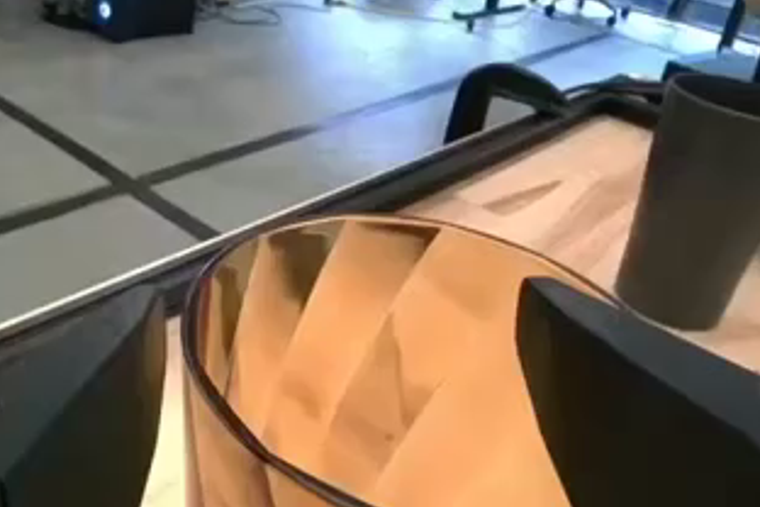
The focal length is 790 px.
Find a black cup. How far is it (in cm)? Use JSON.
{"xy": [736, 135], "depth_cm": 38.7}
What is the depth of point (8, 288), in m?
1.831
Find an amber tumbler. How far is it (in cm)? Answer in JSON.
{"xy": [412, 435], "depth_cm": 17.0}
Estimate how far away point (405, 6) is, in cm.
491.9
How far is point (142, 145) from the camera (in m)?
2.645
